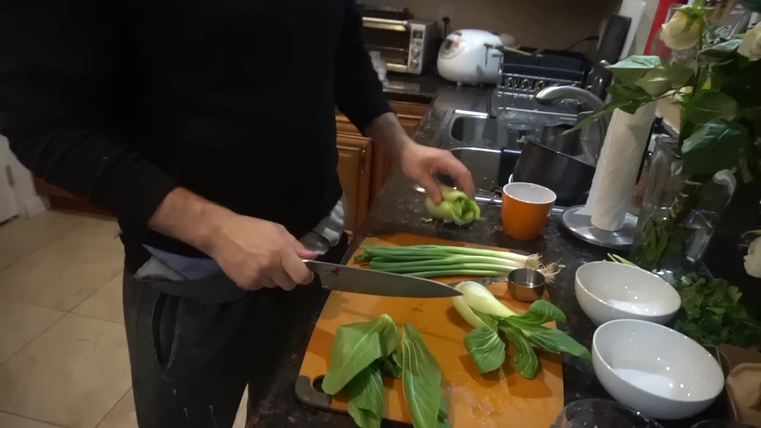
A ruler laid along the glass jar would read about 20.4 cm.
In the real scene, the chef's knife at 377,282 and the paper towel roll at 619,167 are separated by 53.0 cm, point to point.
The glass jar appears at a camera distance of 106.3 cm.
The camera depth at the paper towel roll is 121.7 cm.
In reality, the glass jar is 11.7 cm wide.
Looking at the chef's knife and the stainless steel pot, what sits nearer the lens is the chef's knife.
